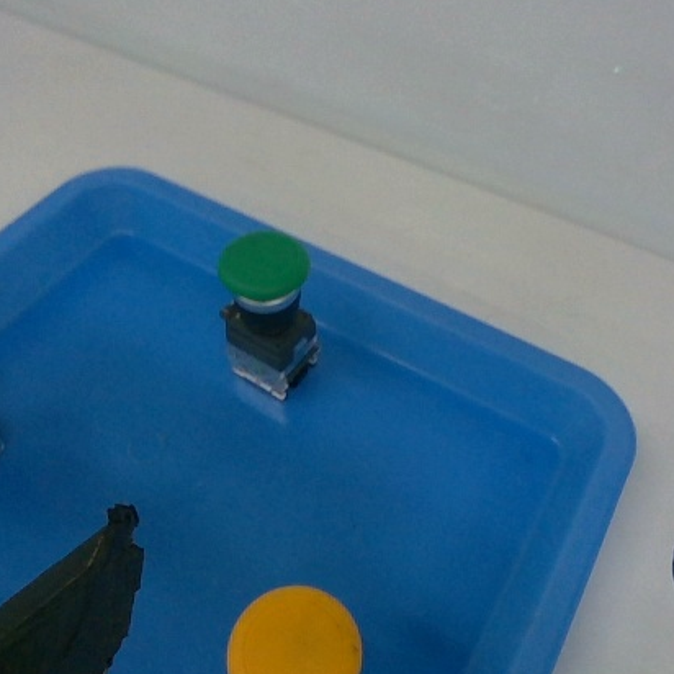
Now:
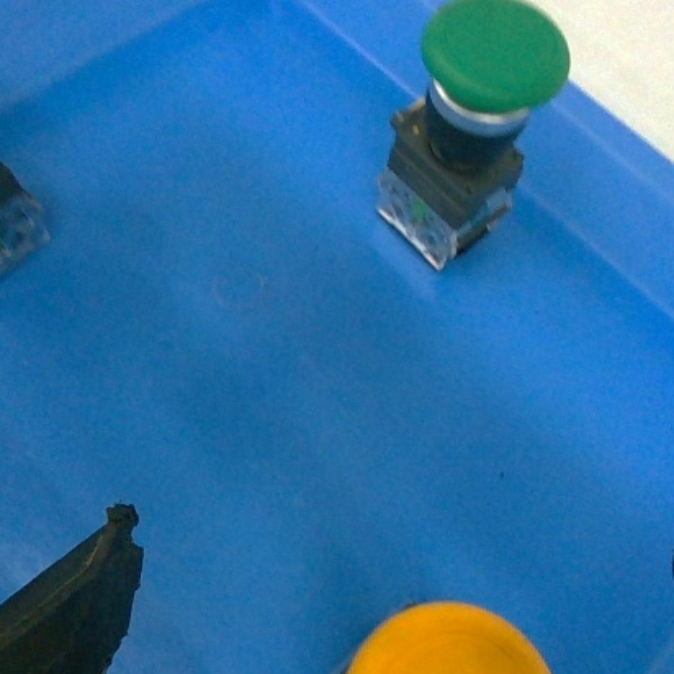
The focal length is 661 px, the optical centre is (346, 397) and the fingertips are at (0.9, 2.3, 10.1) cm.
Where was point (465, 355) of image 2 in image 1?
[315, 452]
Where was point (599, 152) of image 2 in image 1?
[369, 297]
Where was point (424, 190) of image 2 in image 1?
[254, 352]
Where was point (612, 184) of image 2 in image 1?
[384, 314]
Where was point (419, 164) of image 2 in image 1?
[245, 337]
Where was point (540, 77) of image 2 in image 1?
[294, 272]
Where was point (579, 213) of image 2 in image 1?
[370, 336]
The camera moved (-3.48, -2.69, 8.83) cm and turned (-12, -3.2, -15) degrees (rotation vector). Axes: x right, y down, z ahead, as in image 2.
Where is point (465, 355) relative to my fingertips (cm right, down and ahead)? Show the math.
Same point in image 1: (315, 452)
Lens distortion: small
Corrected for the turn = (315, 452) rotated by (12, 3.2, 15) degrees = (356, 309)
Disparity in x = 356 - 465 = -109 px
Pixels from centre = 356 - 346 = 10 px
Depth = (focal length · move right - pixels from centre · move ahead) / disparity = (661 · (-3.48) - 10 · 8.83) / (-109) = (-2300.28 - 88.3) / (-109) = -2388.58 / (-109) = 21.9 cm
Right of the camera = (x - centre x) · depth / focal length = (465 - 346) · 21.9 / 661 = 3.9 cm
Down from the camera = (y - centre y) · depth / focal length = (355 - 397) · 21.9 / 661 = -1.4 cm
Offset = (right, down, depth) - fingertips = (3.9, -1.4, 21.9) - (0.9, 2.3, 10.1) = (3.0, -3.7, 11.8) cm
Between the fingers? no
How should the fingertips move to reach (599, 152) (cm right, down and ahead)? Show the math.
Same point in image 1: (369, 297)
Lens distortion: small
Corrected for the turn = (369, 297) rotated by (12, 3.2, 15) degrees = (454, 164)
Disparity in x = 454 - 599 = -145 px
Pixels from centre = 454 - 346 = 108 px
Depth = (focal length · move right - pixels from centre · move ahead) / disparity = (661 · (-3.48) - 108 · 8.83) / (-145) = (-2300.28 - 953.64) / (-145) = -3253.92 / (-145) = 22.4 cm
Right of the camera ≈ 8.7 cm
Down from the camera ≈ -8.4 cm
Offset = (right, down, depth) - fingertips = (8.7, -8.4, 22.4) - (0.9, 2.3, 10.1) = (7.8, -10.7, 12.3) cm
Between the fingers? no
